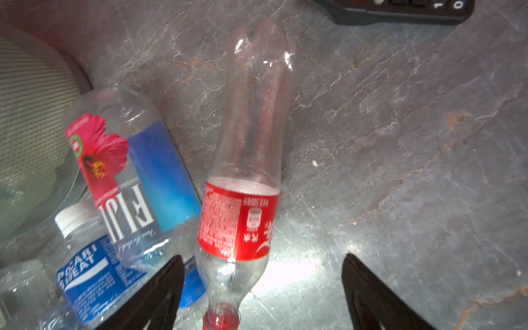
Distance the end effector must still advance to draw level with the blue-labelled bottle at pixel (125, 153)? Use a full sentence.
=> In the gripper's forward direction, the gap from the tips to the blue-labelled bottle at pixel (125, 153) measures 2.5 inches.
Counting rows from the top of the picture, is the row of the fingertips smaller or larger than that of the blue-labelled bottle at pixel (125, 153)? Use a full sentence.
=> The row number is larger for the fingertips.
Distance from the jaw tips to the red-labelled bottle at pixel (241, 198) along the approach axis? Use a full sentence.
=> Only counting the approach direction, the red-labelled bottle at pixel (241, 198) is forward of the fingertip plane by 1.7 inches.
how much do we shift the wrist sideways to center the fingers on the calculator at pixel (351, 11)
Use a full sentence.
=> The lateral move that lines the hand up with the calculator at pixel (351, 11) is 2.9 inches to the right.
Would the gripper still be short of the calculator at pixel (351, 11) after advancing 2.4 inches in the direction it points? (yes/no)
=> yes
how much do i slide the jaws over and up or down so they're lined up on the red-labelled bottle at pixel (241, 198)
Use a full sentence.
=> For a straight-on approach to the red-labelled bottle at pixel (241, 198), shift the end effector 0.6 inches to the left and 0.3 inches up.
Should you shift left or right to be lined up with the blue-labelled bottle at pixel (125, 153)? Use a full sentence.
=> The lateral correction needed for the blue-labelled bottle at pixel (125, 153) is to the left.
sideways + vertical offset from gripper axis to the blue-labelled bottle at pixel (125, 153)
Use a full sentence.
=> To line the gripper up with the blue-labelled bottle at pixel (125, 153) in its own frame, it should move 4.1 inches to the left and 1.2 inches up.
